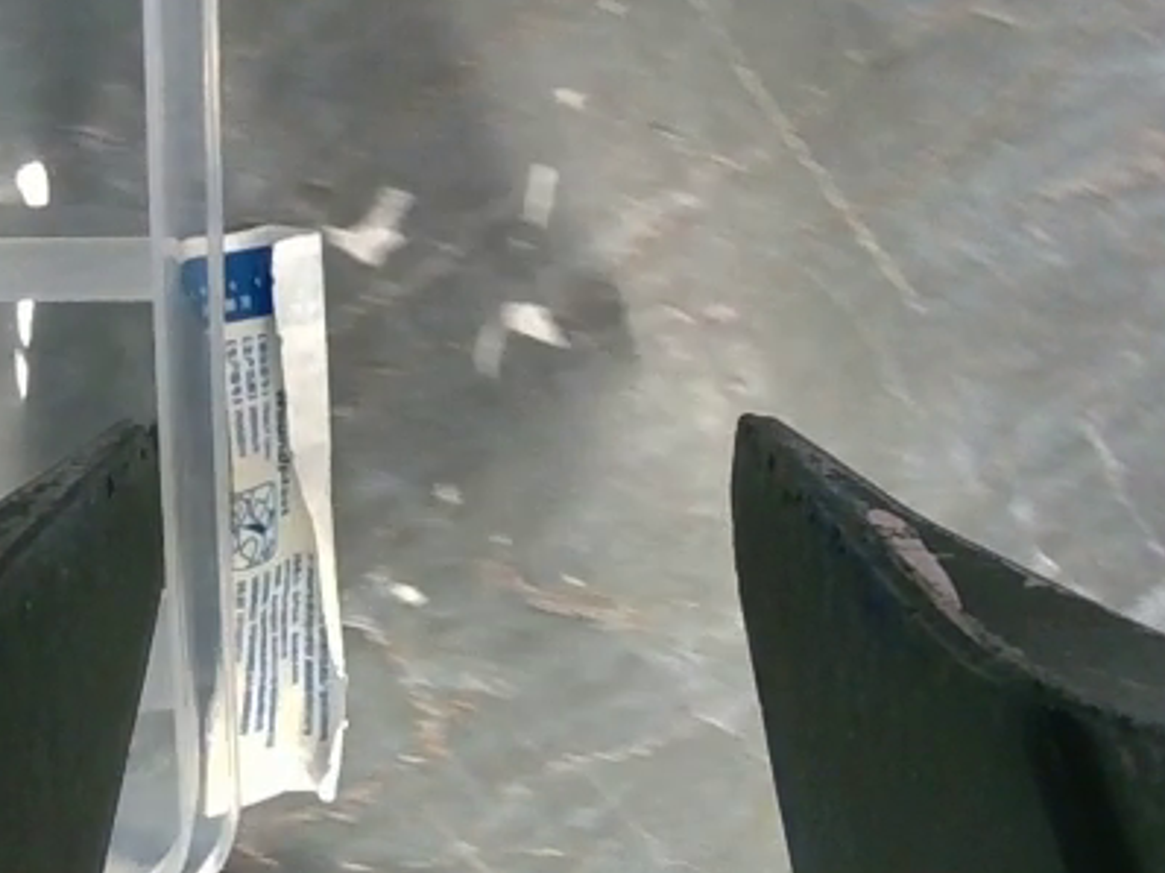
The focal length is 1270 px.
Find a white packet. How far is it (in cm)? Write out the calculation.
Pixel: (282, 563)
Endpoints: (228, 517), (328, 515)
Size in pixels = √((328 − 228)² + (517 − 515)²) = 100 px
Actual size ≈ 1.3 cm
Depth = focal length × actual size ÷ size in pixels = 1270 × 1.3 ÷ 100 = 16.5 cm
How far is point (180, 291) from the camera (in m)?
0.160
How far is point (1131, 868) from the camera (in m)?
0.061
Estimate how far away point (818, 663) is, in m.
0.112
